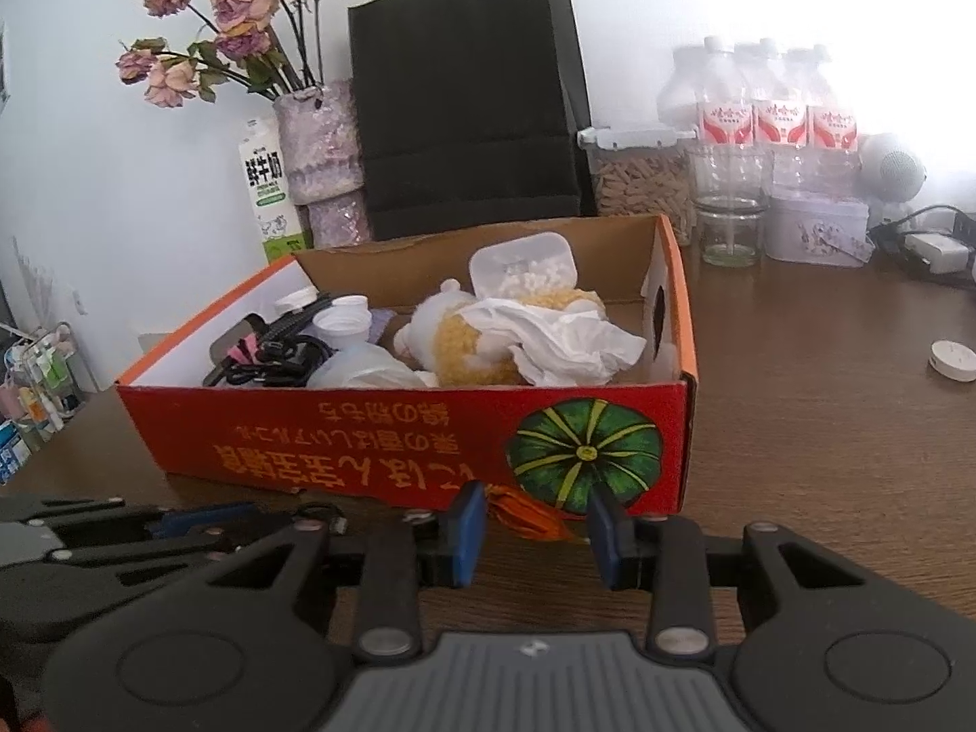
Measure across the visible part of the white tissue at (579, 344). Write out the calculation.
True size: about 8.2 cm
Edges: (484, 340), (643, 347)
Size in the image = sqrt((643 - 484)^2 + (347 - 340)^2) = 159 px
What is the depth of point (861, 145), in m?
0.43
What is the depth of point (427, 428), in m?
0.19
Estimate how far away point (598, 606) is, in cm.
17.2
